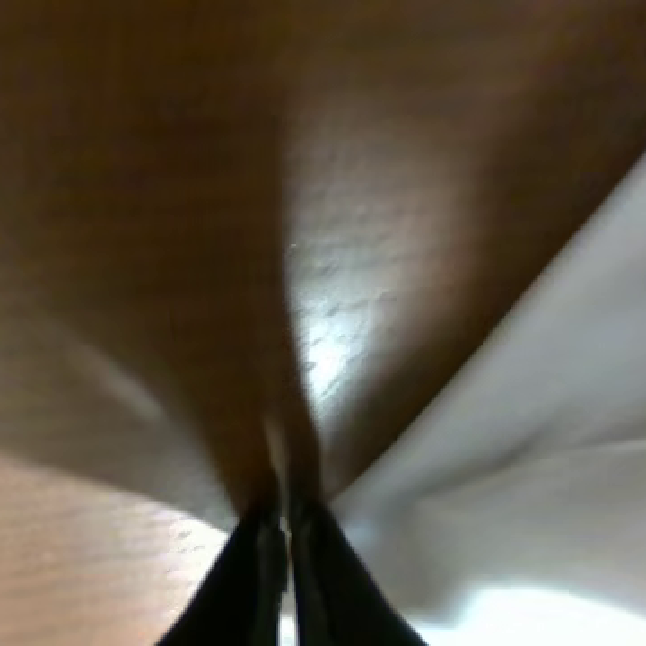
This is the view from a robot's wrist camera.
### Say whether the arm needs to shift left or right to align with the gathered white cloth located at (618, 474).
My answer: right.

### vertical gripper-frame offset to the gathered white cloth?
Approximately 9 millimetres up.

